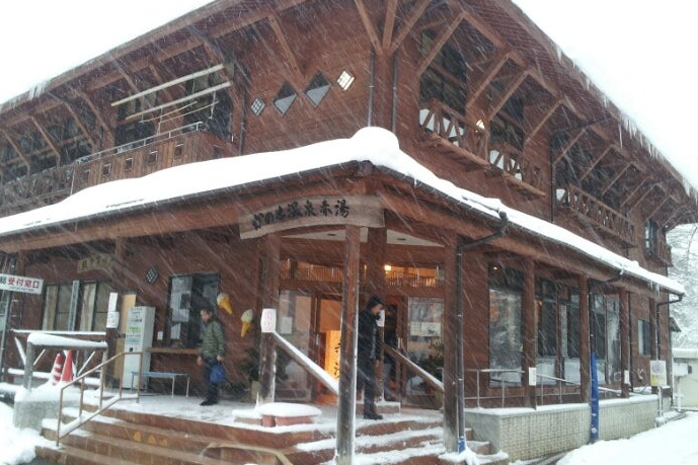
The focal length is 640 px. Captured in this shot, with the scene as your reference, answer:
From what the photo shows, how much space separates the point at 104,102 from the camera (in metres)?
15.4

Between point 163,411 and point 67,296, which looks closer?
point 163,411

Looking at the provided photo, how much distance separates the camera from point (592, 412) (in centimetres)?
1230

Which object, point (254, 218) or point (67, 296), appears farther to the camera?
point (67, 296)

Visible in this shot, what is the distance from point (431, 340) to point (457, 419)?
373 centimetres

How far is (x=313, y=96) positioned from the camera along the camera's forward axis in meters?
11.4

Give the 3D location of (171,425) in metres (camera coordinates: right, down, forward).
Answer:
(-2.29, 2.50, 8.21)

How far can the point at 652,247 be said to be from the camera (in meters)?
22.9

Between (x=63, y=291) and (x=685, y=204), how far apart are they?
2051 cm

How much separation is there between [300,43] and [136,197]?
13.4 feet

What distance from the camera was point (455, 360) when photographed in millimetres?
8793

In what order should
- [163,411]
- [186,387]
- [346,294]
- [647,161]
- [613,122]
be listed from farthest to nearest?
[647,161] → [613,122] → [186,387] → [163,411] → [346,294]

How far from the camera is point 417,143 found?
36.5 ft

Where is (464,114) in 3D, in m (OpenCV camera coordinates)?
(2.31, -2.35, 12.81)

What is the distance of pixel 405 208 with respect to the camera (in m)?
8.00

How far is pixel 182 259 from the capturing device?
13.0m

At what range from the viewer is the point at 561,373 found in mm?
14471

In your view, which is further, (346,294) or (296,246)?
(296,246)

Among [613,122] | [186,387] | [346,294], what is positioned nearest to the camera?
[346,294]

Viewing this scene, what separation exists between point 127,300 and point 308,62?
259 inches

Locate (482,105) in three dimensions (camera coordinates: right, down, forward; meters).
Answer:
(2.81, -2.66, 13.44)

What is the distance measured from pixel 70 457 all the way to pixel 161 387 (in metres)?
4.28

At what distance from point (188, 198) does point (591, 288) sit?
9.12m
